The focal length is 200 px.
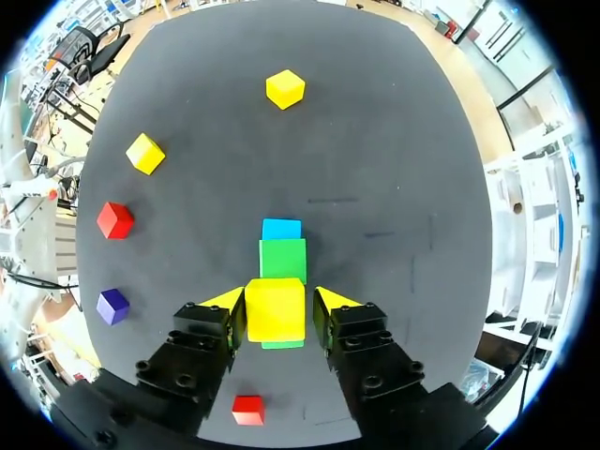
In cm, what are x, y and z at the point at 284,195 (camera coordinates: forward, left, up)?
(18.6, 0.3, 2.2)

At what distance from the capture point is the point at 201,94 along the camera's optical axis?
0.645 feet

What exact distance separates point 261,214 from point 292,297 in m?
0.106

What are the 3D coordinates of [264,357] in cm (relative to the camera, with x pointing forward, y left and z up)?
(16.6, 2.3, -14.3)

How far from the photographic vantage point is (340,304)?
0.086 meters

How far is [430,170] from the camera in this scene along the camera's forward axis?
0.197m

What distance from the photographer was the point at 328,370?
16.6 cm

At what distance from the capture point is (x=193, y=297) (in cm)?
17.1

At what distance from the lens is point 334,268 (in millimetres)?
180

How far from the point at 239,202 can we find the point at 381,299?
0.174 meters

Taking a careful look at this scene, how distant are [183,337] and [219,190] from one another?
14.7 centimetres

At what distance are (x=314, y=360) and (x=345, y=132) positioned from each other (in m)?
0.247

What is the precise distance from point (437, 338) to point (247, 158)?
330 mm

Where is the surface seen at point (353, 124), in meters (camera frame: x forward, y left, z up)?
(0.198, -0.075, 0.107)

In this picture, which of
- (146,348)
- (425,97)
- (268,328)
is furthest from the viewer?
(425,97)

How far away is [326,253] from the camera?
182 mm

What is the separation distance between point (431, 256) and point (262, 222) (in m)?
0.197

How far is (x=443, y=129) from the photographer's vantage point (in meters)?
0.206

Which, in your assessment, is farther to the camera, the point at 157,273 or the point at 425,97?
the point at 425,97

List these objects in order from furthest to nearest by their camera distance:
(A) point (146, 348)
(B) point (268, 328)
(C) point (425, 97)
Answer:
1. (C) point (425, 97)
2. (A) point (146, 348)
3. (B) point (268, 328)

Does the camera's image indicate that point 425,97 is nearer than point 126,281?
No

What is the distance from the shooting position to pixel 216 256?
17.7cm
